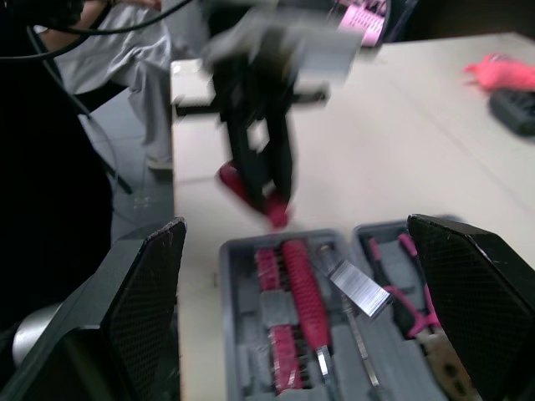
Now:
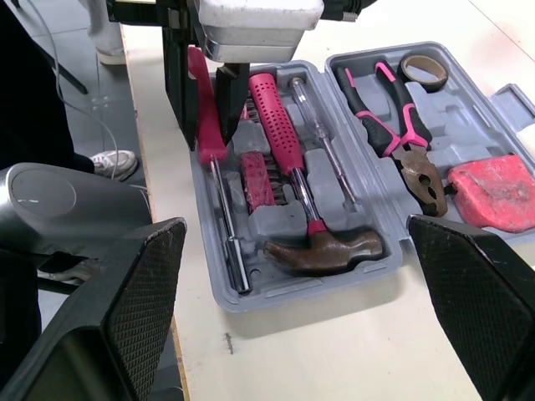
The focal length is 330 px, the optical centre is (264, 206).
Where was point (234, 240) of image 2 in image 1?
out of view
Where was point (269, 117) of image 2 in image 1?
[299, 287]
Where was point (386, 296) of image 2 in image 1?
out of view
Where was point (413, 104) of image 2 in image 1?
hidden
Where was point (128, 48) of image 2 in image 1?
[179, 202]
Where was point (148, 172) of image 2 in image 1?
[183, 334]
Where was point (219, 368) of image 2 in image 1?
out of view
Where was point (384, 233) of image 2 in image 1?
out of view
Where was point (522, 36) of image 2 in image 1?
out of view
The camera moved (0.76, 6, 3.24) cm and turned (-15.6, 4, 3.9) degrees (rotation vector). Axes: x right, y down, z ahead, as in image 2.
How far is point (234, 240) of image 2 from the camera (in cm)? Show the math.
Same point in image 1: out of view, so can't triangulate
Estimated depth ~ 21.1 cm
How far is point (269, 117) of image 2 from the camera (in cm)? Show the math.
Same point in image 1: (299, 287)
Lens distortion: small
With the camera's turn undone = (299, 287) rotated by (15.6, -4, -3.9) degrees = (277, 194)
Disparity in y = 194 - 117 = 77 px
Pixels from centre = 194 - 206 = -12 px
Depth = (focal length * move down - pixels from centre * move ahead) / disparity = (330 * 6 - (-12) * 3.24) / 77 = (1980 - (-38.88)) / 77 = 2018.88 / 77 = 26.2 cm
